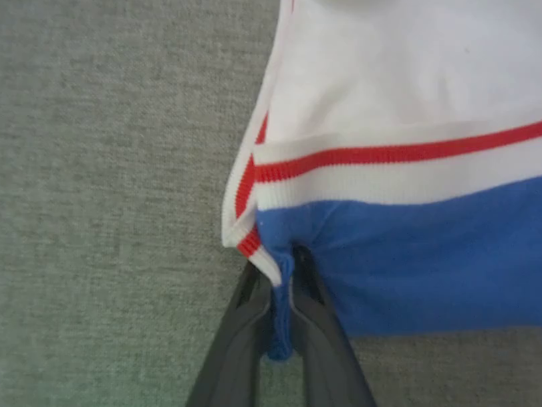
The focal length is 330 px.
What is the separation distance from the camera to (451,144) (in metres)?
0.095

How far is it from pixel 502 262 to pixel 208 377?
0.283 ft

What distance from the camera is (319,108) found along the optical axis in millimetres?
95

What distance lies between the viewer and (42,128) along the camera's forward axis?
10.1cm

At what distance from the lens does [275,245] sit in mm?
83

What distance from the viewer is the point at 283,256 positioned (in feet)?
0.271

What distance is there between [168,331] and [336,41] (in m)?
0.099

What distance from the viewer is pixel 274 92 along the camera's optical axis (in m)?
0.100

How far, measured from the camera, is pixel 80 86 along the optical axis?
0.343 ft

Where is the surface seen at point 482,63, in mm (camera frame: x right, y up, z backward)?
(69, 46, -103)

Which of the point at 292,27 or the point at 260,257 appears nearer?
the point at 260,257

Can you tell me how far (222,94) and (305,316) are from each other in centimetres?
7.1

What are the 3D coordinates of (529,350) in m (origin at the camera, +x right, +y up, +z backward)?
(0.080, -0.046, -0.094)

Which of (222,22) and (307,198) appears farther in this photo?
(222,22)

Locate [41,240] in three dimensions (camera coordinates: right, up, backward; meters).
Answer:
(-0.064, -0.010, -0.095)

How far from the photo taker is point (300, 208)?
0.085m

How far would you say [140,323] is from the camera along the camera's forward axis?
0.091m

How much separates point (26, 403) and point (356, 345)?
90 millimetres

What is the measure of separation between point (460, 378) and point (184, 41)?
136mm
